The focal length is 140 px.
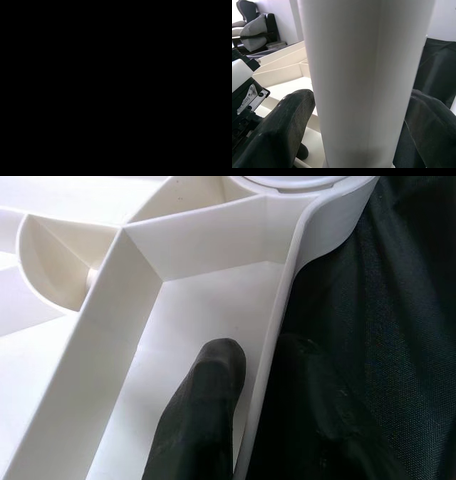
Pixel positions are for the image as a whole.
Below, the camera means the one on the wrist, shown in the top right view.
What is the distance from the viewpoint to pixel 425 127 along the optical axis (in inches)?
2.62

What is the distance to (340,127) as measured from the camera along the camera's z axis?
2.42 inches

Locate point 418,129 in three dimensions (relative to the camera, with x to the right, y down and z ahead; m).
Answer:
(0.038, 0.024, 0.071)

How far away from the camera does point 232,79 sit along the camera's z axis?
98mm

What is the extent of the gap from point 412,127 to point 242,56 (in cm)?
13.1

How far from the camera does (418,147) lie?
0.237 feet

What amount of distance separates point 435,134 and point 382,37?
0.050m

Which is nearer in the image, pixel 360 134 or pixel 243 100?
pixel 360 134

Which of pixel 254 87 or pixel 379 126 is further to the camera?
pixel 254 87

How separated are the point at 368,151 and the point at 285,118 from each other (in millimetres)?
40

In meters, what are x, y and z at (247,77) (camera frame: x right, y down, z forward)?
(-0.072, -0.003, 0.105)

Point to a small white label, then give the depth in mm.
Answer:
(251, 99), 120 mm

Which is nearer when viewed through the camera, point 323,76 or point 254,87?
point 323,76

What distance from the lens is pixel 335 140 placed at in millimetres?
68

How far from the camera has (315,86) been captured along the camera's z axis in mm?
63

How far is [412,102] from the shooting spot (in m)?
0.075

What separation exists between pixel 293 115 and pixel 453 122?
2.71 inches

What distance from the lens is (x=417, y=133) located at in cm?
7.3
